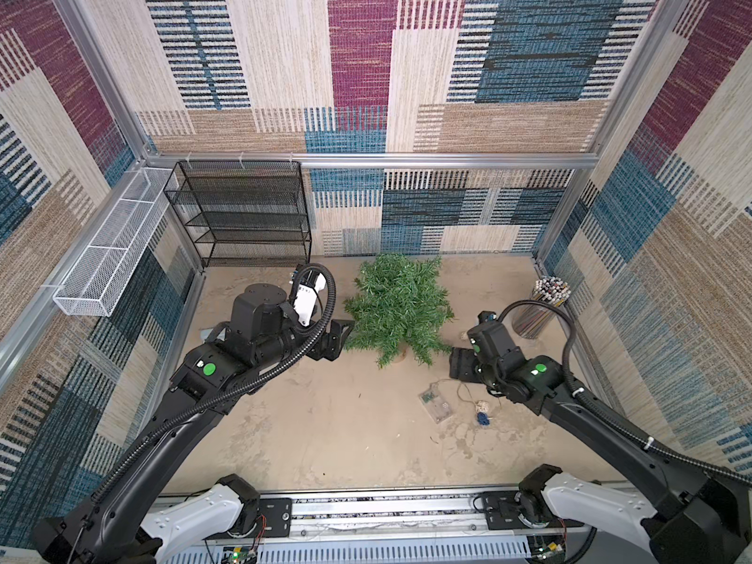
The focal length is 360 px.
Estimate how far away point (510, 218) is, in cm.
116.1
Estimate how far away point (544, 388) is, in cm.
53.2
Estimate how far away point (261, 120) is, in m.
0.894
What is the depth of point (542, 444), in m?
0.842
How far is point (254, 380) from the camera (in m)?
0.473
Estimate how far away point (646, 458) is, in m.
0.440
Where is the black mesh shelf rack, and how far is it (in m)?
(224, 207), 1.105 m
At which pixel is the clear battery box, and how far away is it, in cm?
(432, 398), 90.9 cm
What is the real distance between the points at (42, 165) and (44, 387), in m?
0.406
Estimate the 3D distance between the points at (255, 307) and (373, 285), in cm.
33.5
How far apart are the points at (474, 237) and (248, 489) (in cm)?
99.8
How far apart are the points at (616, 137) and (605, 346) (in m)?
0.544
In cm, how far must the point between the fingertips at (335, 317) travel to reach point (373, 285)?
12.2
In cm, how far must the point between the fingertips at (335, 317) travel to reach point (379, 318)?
12.9
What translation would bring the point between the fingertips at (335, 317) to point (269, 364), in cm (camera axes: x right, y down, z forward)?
-8.5, 5.7, -15.2
